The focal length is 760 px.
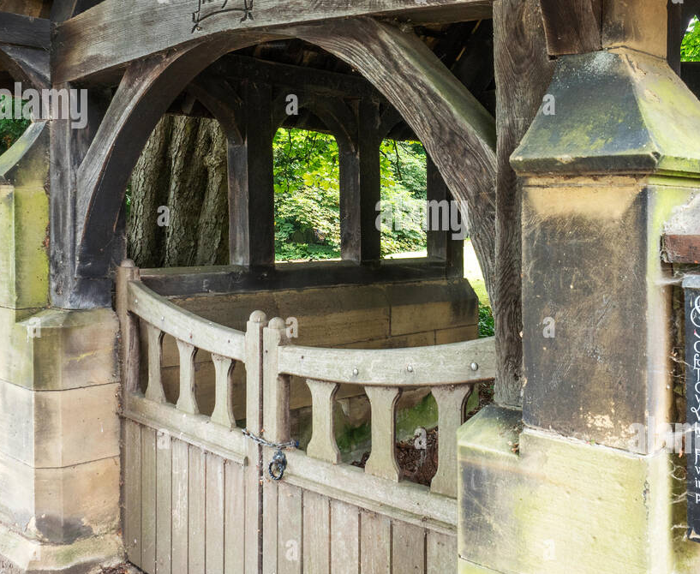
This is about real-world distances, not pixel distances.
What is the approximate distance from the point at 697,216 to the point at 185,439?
317 centimetres

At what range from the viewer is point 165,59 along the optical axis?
3.78 meters

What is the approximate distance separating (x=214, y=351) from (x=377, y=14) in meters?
2.02

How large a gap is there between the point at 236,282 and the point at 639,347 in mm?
3726

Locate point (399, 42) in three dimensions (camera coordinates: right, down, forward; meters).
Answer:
(0.18, -0.87, 2.68)

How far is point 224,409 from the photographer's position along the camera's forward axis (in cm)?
406

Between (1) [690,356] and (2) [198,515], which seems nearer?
(1) [690,356]

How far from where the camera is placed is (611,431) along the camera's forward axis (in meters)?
1.98

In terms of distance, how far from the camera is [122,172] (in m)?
4.45

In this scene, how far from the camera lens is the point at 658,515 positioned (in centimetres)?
196

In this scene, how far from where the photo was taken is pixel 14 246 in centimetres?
478

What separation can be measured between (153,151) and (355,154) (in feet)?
7.46

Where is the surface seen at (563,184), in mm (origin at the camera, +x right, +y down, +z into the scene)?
(593, -285, 2065)

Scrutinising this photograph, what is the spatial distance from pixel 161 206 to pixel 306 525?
14.7 ft

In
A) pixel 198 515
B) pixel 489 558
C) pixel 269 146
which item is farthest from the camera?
pixel 269 146

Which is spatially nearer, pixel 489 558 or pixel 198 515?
pixel 489 558

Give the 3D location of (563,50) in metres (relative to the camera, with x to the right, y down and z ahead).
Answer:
(0.61, -0.68, 2.12)

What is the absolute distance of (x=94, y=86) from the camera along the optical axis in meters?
4.66

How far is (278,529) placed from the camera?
3.73m

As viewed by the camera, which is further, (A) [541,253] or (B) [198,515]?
(B) [198,515]

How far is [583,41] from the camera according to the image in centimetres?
207

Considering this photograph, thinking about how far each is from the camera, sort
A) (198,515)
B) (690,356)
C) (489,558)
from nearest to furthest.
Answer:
(690,356) → (489,558) → (198,515)

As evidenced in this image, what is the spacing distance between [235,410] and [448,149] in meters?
3.29
